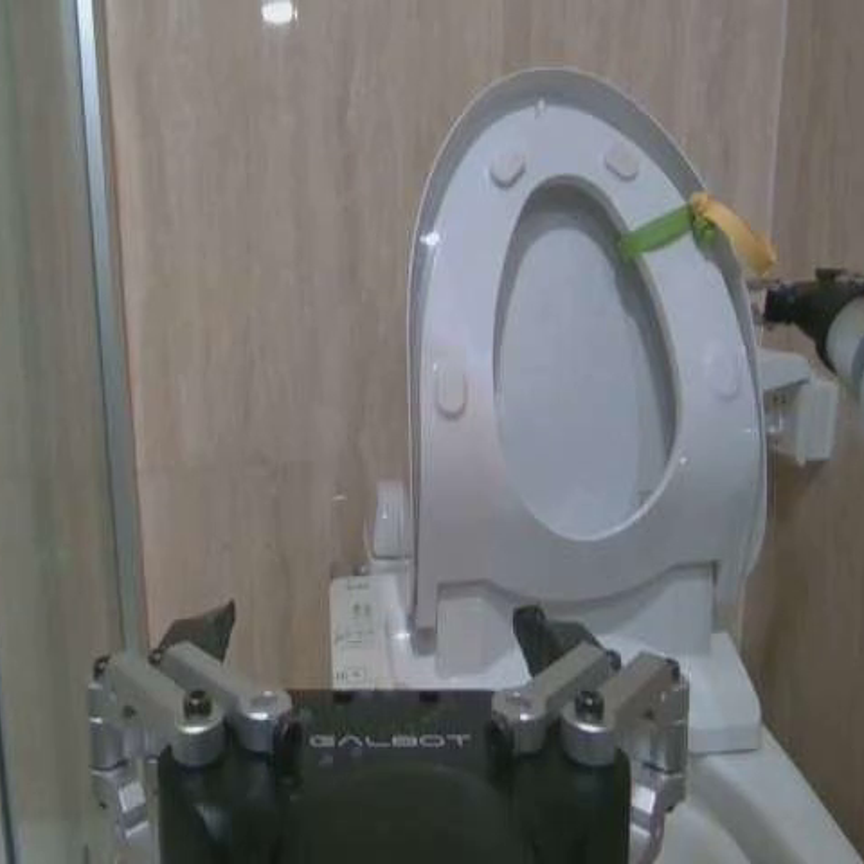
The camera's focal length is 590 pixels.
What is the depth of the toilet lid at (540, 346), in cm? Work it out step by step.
True size: about 36.0 cm
Endpoints: (409, 350), (753, 342)
Size in the image = sqrt((753 - 409)^2 + (350 - 342)^2) = 344 px
Distance from the camera = focal length * true size / size in the image = 590 * 36.0 / 344 = 61.7 cm
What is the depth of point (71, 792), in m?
0.81
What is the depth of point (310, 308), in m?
0.91
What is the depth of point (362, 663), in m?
0.63
